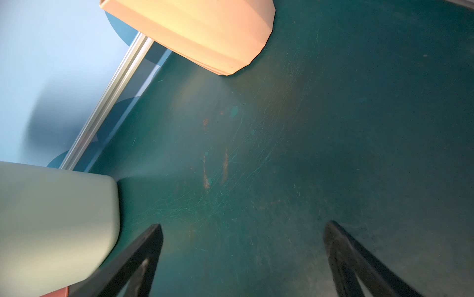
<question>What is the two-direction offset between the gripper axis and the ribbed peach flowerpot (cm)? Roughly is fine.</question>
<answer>2 centimetres left, then 10 centimetres up</answer>
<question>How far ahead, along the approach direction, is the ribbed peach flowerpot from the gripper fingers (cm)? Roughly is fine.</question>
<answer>19 centimetres</answer>
